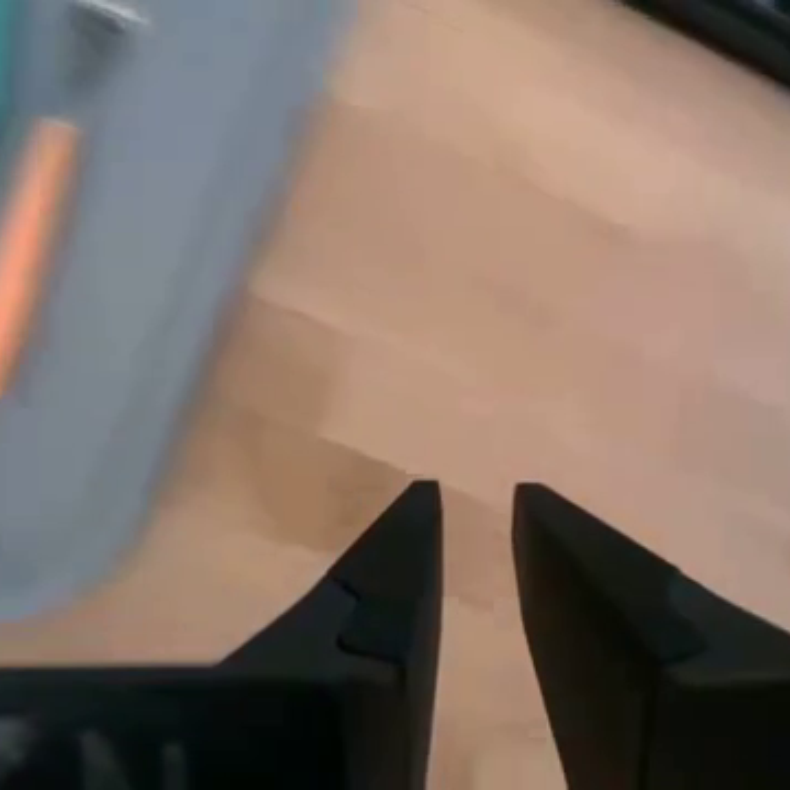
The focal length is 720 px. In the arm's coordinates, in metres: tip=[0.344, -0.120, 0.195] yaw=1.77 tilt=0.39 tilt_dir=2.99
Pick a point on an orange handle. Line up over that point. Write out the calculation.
Orange handle: at (7, 295)
Going straight down, the gripper lands at: (382, 442)
Error right in the image: about -0.150 m
Error up in the image: about 0.060 m
Image right, in the arm's axes = (cos(yaw), sin(yaw)) = (cos(1.77), sin(1.77)) = (-0.198, 0.980)
Image up, in the arm's axes = (-sin(yaw), cos(yaw)) = (-0.980, -0.198)
Move = error right * image right + error up * image up = -0.150 * (-0.198, 0.980) + 0.060 * (-0.980, -0.198) = (-0.029, -0.159) m
New position = tip + move = (0.344, -0.120) + (-0.029, -0.159) = (0.315, -0.279) m
Distance to move = sqrt((-0.029)^2 + (-0.159)^2) = 0.162 m
Lined up to begin with (within 0.02 m)? 0.162 >= 0.02, so no
